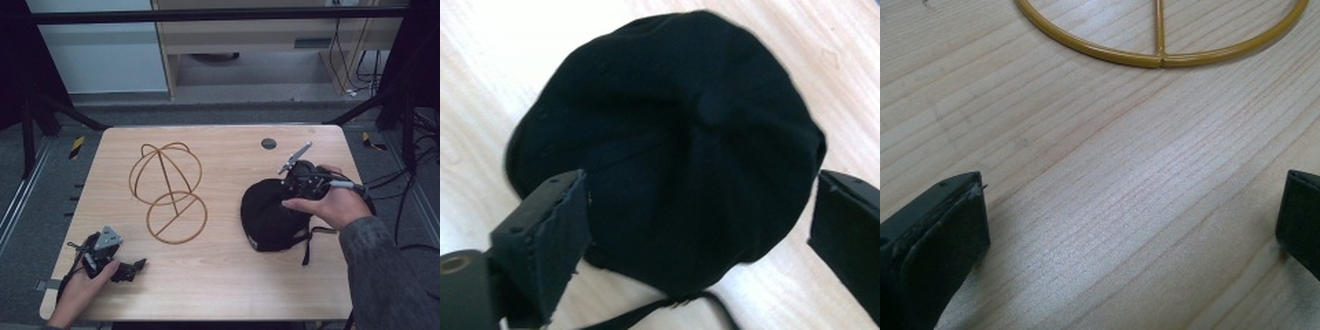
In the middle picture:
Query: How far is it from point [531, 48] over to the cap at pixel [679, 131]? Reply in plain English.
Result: Going straight from point [531, 48] to the cap at pixel [679, 131] covers 6.1 inches.
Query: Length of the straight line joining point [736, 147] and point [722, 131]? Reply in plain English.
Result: The estimated distance from point [722, 131] to point [736, 147] is 0.5 inches.
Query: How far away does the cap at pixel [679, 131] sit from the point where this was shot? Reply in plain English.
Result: The camera is separated from the cap at pixel [679, 131] by 5.8 inches.
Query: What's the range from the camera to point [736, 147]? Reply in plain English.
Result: The depth of point [736, 147] is 5.9 inches.
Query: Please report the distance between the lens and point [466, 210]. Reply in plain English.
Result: Point [466, 210] lies at roughly 8.7 inches from the camera.
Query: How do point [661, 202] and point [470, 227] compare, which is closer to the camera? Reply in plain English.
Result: Checking point [661, 202] against point [470, 227], the one with less depth is point [661, 202].
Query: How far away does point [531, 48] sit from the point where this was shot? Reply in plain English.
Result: From the lens, point [531, 48] is about 9.4 inches away.
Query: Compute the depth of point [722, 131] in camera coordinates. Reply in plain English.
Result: From the lens, point [722, 131] is about 5.7 inches away.
